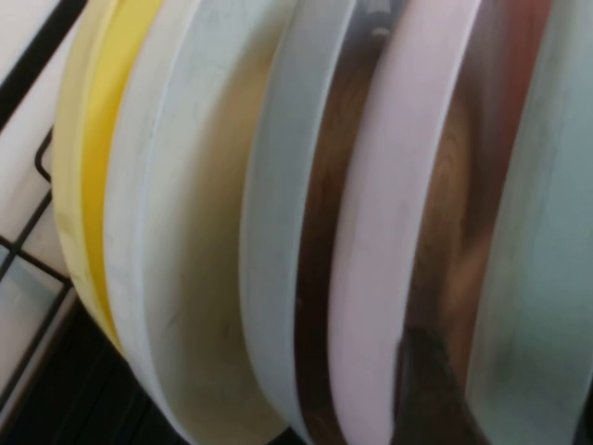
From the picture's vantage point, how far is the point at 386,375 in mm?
114

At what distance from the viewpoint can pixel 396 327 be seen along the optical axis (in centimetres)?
10.8

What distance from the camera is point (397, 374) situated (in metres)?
0.109

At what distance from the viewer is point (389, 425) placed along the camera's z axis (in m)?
0.118

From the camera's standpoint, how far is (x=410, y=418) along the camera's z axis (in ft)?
0.263

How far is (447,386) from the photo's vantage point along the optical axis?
89 mm
